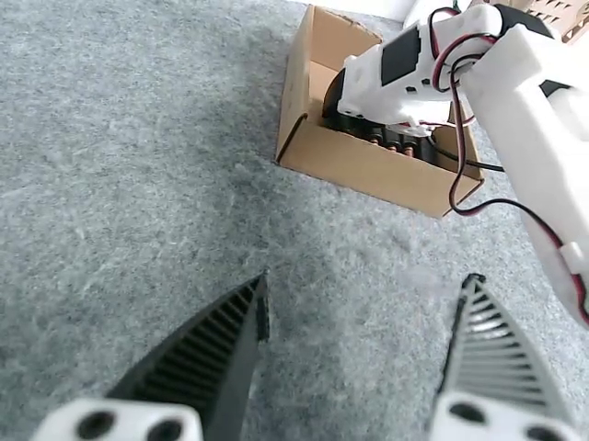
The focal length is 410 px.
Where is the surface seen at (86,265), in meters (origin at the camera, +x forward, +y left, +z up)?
(0.216, 0.108, -0.024)

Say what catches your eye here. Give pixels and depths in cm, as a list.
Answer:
- grey carpeted table [111, 185]: 24.7 cm

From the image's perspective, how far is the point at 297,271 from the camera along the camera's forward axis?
0.263m

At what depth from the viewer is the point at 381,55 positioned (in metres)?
0.263

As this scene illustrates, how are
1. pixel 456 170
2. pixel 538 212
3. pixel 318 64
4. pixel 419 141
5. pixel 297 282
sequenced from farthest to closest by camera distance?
pixel 318 64
pixel 419 141
pixel 456 170
pixel 297 282
pixel 538 212

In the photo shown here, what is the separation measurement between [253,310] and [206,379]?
0.030 m

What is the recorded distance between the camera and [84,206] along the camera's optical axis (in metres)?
0.233

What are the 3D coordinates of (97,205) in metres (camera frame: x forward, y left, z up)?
(0.236, 0.112, 0.008)

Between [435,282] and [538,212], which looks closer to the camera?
[538,212]

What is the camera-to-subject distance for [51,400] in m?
0.178

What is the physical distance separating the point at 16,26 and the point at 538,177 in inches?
13.27

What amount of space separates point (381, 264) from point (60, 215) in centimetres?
20.3

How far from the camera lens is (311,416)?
215 mm

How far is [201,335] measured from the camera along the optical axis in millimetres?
101

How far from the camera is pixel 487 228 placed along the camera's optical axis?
0.364 metres

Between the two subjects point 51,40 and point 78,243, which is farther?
point 51,40

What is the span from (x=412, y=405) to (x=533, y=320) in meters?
0.144

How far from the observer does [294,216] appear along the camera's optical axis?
287mm
